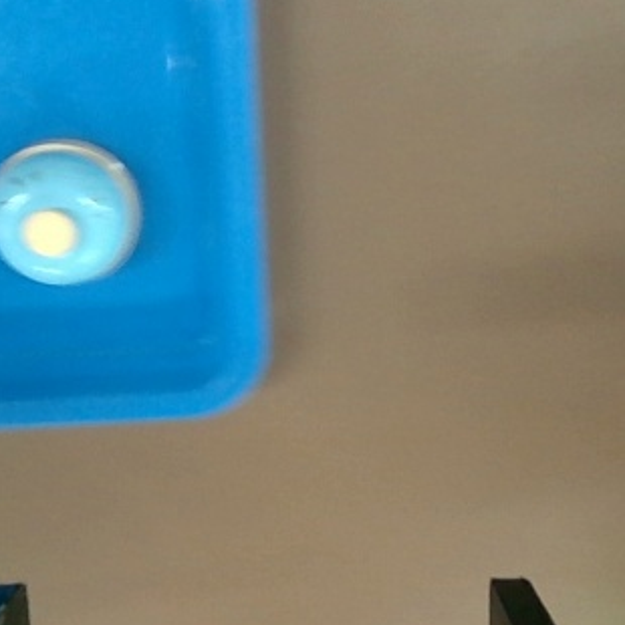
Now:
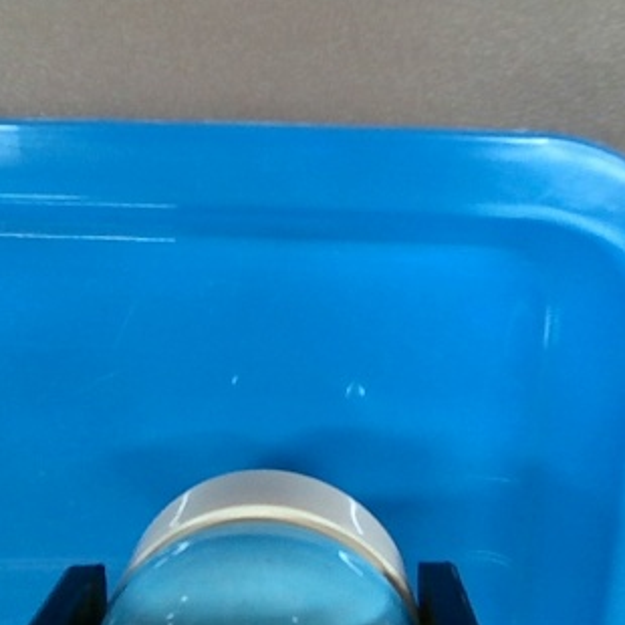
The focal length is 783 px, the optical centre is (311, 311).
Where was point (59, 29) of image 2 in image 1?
out of view
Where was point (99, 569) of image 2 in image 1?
on the gripper
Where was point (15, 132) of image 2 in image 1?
out of view
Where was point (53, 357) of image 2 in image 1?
out of view
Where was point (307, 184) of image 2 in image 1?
out of view
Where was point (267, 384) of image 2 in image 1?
out of view
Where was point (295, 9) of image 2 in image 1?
out of view
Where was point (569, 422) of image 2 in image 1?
out of view
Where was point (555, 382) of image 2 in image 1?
out of view
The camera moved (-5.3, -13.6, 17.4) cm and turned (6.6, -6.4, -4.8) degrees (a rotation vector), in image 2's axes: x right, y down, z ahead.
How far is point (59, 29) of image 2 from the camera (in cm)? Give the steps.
Match in image 1: out of view, so can't triangulate
Depth by eye: about 15.7 cm
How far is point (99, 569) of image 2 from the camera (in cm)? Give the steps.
Match in image 1: it moves with the camera, so can't triangulate
Depth by eye: about 15.6 cm
